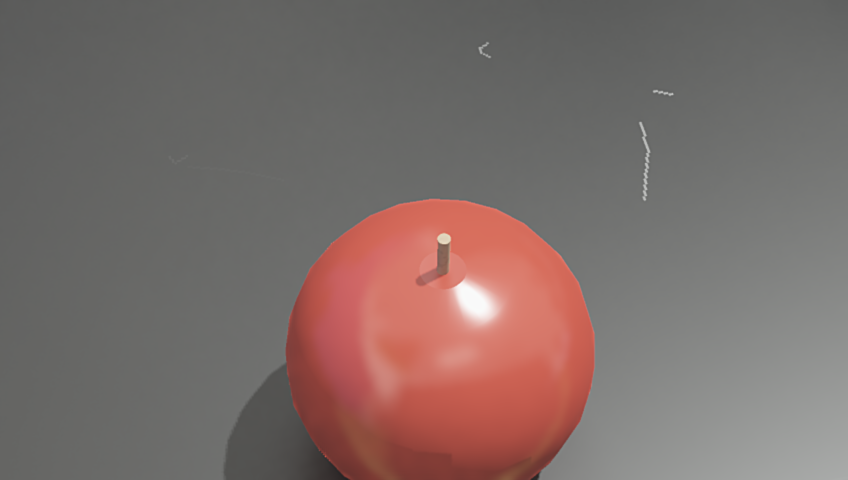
I'd like the distance from the camera to the surface at 296,131.
A. 0.239 metres
B. 0.131 metres
C. 0.438 metres
C
Camera distance of the surface at 463,326?
A. 0.189 metres
B. 0.334 metres
C. 0.592 metres
B
What is the direct line distance between the surface at 489,234 and the surface at 768,291?
A. 0.184 metres
B. 0.047 metres
C. 0.024 metres
D. 0.093 metres
D
How much distance separates the camera from the surface at 489,234?
A. 0.170 metres
B. 0.498 metres
C. 0.243 metres
D. 0.348 metres
D
